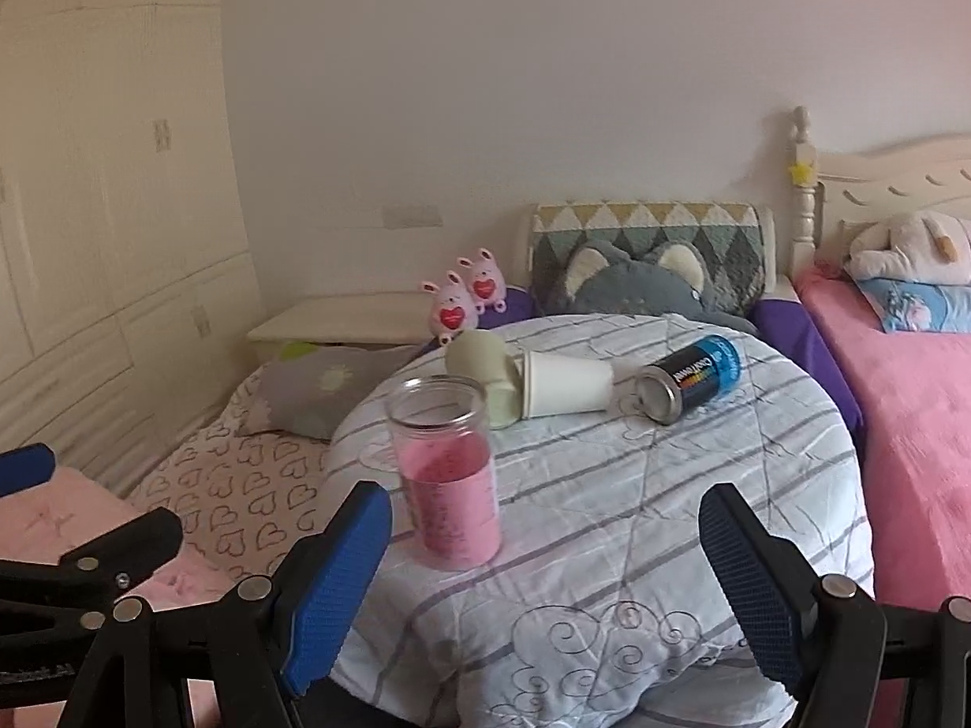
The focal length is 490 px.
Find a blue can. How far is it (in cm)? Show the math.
Position in the image: (690, 376)
Endpoints: (674, 351), (702, 404)
Size in the image = √((702 - 674)² + (404 - 351)²) = 60 px
Physical size ≈ 6.1 cm
Distance = focal length · physical size / size in the image = 490 · 6.1 / 60 = 49.8 cm
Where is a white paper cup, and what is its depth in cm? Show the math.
Position in the image: (558, 383)
Endpoints: (523, 384), (612, 385)
Size in the image = √((612 - 523)² + (385 - 384)²) = 89 px
Physical size ≈ 9.3 cm
Distance = focal length · physical size / size in the image = 490 · 9.3 / 89 = 51.2 cm
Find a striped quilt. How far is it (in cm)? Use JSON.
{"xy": [593, 647], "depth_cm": 28.4}
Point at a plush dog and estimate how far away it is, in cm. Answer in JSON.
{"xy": [939, 248], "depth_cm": 94.7}
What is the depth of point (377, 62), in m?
1.446
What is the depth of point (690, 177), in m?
1.346
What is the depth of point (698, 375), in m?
0.471
